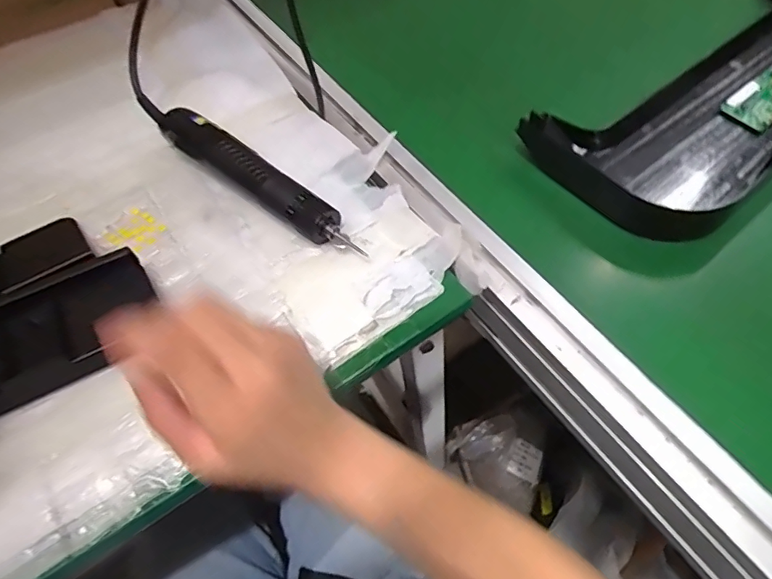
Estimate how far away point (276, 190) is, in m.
0.413
